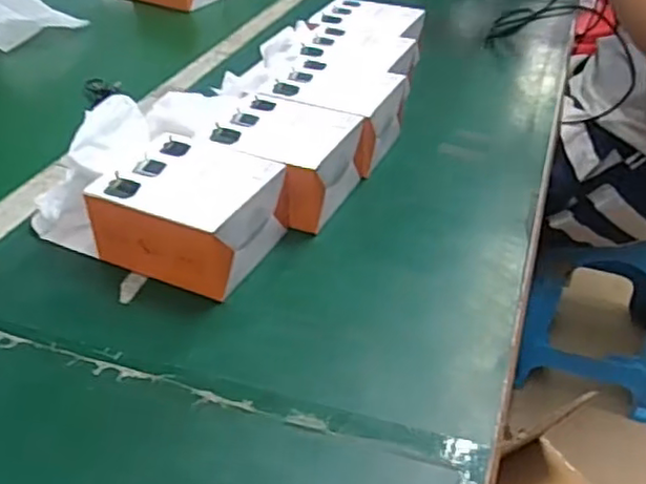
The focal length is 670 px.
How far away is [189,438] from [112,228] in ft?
0.572

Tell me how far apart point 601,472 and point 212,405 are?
3.602 ft

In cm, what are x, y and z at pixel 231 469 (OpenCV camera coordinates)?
(-5.0, 12.5, 36.5)

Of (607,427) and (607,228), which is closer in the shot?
(607,228)

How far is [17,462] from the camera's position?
368 mm

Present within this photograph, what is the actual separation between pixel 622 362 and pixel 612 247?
31.9 cm

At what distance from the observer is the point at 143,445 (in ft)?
1.240

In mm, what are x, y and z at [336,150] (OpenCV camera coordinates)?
(11, -74, 537)

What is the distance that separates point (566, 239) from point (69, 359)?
0.995m

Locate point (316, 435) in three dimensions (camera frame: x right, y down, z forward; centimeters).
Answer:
(-0.4, 10.9, 37.6)

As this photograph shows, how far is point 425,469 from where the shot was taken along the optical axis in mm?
361

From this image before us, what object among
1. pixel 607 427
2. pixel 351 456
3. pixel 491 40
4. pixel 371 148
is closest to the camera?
pixel 351 456

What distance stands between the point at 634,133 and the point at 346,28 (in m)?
0.525

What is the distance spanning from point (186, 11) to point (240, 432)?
798mm

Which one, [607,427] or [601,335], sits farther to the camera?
[601,335]

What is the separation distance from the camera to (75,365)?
422 mm

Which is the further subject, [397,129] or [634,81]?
[634,81]

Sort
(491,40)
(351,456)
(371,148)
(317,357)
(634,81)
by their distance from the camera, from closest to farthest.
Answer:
(351,456) → (317,357) → (371,148) → (491,40) → (634,81)

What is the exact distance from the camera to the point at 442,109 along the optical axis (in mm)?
754

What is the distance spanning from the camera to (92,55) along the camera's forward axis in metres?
0.939

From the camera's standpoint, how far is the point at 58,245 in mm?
531

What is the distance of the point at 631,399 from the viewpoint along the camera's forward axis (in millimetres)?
1361

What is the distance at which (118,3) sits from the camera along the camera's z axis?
1043 mm
